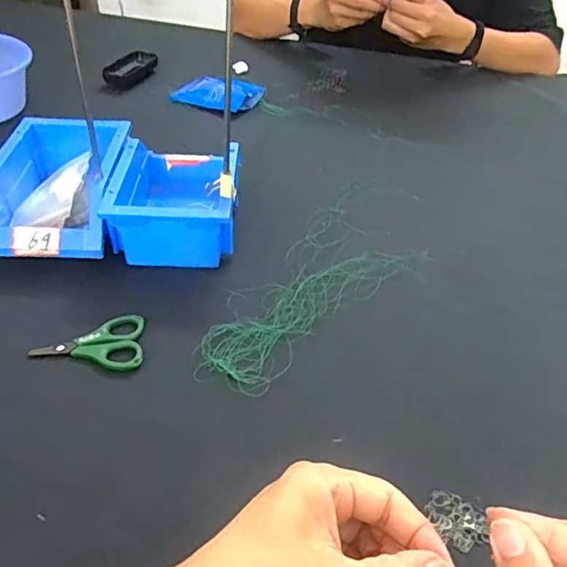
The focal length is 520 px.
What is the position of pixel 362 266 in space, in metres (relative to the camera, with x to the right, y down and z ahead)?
(0.086, -0.019, 0.567)

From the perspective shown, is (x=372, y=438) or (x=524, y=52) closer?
(x=372, y=438)

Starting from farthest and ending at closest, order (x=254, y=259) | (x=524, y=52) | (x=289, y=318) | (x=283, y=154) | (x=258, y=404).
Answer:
(x=524, y=52) > (x=283, y=154) > (x=254, y=259) > (x=289, y=318) > (x=258, y=404)

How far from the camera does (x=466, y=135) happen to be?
0.792m

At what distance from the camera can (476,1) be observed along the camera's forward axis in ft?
3.404

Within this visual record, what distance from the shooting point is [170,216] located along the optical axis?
495 millimetres

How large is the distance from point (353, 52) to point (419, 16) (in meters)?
0.235

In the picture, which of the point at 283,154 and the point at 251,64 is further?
the point at 251,64

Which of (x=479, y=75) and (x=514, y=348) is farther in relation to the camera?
(x=479, y=75)

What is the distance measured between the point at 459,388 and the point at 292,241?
233mm

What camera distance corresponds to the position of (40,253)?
0.522 metres

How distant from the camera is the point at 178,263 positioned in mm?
530

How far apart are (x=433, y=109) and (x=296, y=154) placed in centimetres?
27.0

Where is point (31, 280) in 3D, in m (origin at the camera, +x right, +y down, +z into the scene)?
(-0.250, -0.003, 0.516)

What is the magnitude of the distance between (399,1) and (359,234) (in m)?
0.470

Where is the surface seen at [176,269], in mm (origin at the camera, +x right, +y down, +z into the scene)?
(-112, -15, 541)

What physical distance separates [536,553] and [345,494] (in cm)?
8.2

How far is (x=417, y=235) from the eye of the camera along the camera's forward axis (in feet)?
2.015

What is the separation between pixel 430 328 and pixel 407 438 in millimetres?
123

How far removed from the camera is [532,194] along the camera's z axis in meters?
0.683

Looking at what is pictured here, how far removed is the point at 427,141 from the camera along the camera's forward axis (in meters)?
0.773

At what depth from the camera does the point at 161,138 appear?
77.4 centimetres

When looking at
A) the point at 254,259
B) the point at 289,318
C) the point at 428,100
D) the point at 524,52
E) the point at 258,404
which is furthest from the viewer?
the point at 524,52
